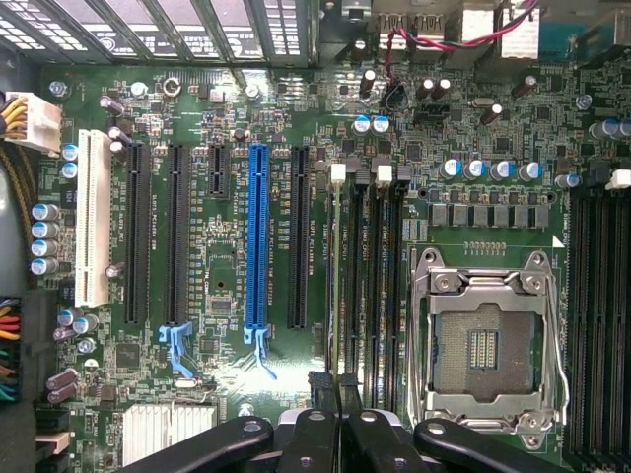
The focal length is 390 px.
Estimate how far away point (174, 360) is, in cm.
18.5
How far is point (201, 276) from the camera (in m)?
0.201
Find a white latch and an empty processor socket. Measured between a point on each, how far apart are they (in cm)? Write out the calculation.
White latch: at (338, 173), depth ≈ 18.2 cm
Empty processor socket: at (486, 344), depth ≈ 19.8 cm
Difference across the image ≈ 11.4 cm
Depth difference = 19.8 − 18.2 = 1.6 cm
Straight-line distance = √(difference across the image² + depth difference²) = √(11.4² + 1.6²) = 11.5 cm
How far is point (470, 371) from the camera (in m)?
0.198
